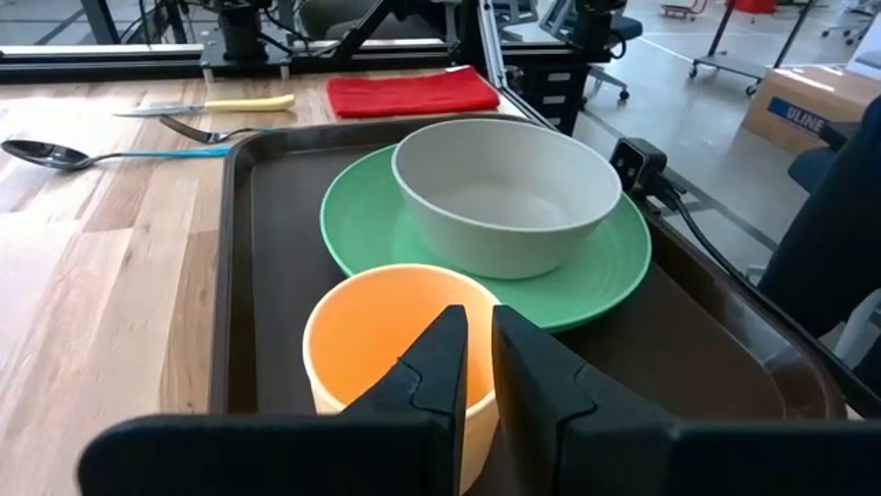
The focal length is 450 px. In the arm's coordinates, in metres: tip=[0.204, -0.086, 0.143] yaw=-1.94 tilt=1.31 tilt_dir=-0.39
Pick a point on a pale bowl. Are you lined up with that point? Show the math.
Pale bowl: at (505, 193)
Going straight down, the gripper lands: below the image
Gap right in the image ≈ 0.055 m
Gap up in the image ≈ 0.298 m
Image right, in the arm's axes = (cos(yaw), sin(yaw)) = (cos(-1.94), sin(-1.94)) = (-0.361, -0.933)
Image up, in the arm's axes = (-sin(yaw), cos(yaw)) = (0.933, -0.361)
Move = gap right × image right + gap up × image up = 0.055 × (-0.361, -0.933) + 0.298 × (0.933, -0.361) = (0.258, -0.159) m
New position = tip + move = (0.204, -0.086) + (0.258, -0.159) = (0.462, -0.245) m
Distance to move = √(0.258² + (-0.159)²) = 0.303 m
Lined up (within 0.02 m)? 0.303 ≥ 0.02, so no
